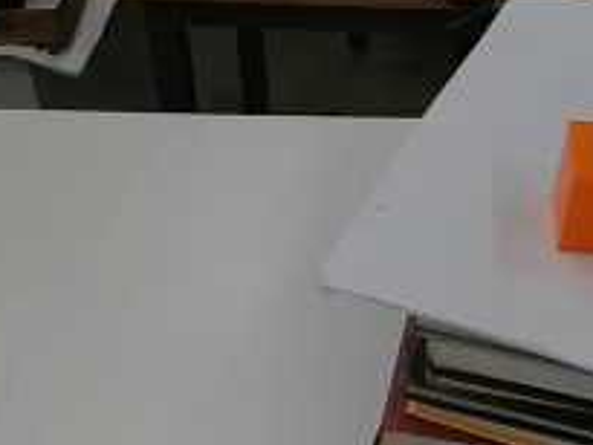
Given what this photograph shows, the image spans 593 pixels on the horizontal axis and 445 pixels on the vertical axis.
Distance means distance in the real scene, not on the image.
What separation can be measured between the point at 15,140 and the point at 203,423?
1.231 feet

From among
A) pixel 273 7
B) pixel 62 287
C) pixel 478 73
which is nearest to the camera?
pixel 478 73

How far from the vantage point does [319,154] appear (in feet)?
2.48

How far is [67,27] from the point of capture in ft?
5.17

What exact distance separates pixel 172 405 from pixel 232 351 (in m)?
0.06

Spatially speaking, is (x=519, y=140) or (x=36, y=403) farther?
(x=36, y=403)

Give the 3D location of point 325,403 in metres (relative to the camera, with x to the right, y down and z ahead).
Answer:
(0.018, 0.115, 0.553)

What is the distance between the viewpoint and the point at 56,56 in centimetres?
157.1

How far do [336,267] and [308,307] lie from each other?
0.26m

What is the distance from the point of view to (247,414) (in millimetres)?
551

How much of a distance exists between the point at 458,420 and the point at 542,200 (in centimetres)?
12.8

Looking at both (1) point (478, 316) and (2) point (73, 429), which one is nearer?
(1) point (478, 316)

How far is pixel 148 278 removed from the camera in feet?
2.15

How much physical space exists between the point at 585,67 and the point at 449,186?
127 millimetres

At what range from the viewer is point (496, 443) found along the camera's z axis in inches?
17.93

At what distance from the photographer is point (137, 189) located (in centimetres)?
73.6

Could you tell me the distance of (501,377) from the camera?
0.40 m

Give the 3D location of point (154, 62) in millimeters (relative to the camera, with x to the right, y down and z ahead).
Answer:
(-216, -246, 1362)

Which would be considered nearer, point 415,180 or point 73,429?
point 415,180

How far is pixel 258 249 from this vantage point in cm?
66.9

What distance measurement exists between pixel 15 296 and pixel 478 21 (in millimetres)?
787

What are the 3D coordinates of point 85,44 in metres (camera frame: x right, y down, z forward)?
(-0.372, -0.315, 1.586)

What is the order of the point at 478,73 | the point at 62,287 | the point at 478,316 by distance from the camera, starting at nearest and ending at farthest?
the point at 478,316 → the point at 478,73 → the point at 62,287
